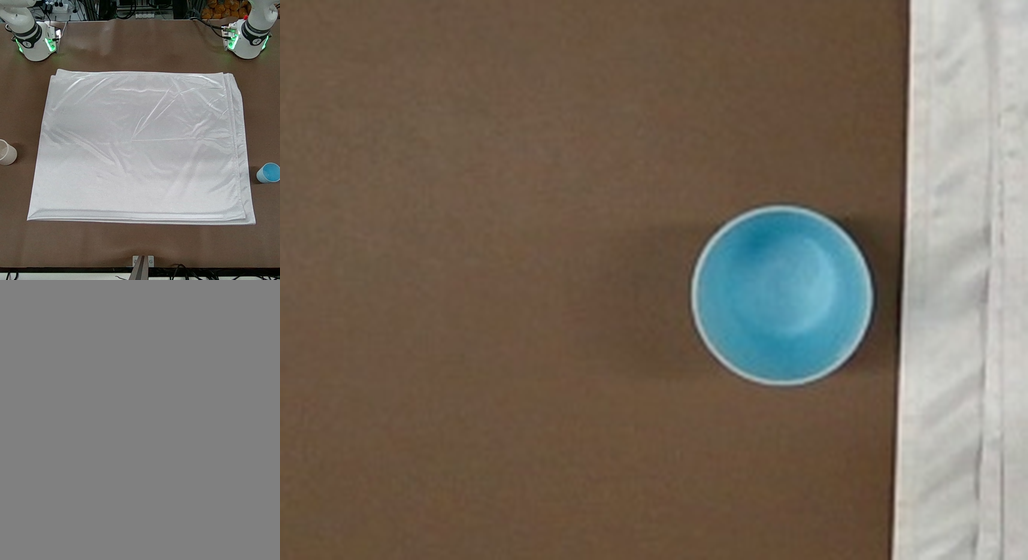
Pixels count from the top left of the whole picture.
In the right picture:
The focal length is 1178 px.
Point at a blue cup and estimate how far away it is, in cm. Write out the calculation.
Position in the image: (784, 295)
Edges: (693, 297), (872, 297)
Size in the image = 872 - 693 = 179 px
True size ≈ 8.3 cm
Distance from the camera = focal length × true size / size in the image = 1178 × 8.3 / 179 = 54.6 cm
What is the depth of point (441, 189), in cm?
58.7
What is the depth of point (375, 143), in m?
0.59
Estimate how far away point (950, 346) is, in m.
0.58
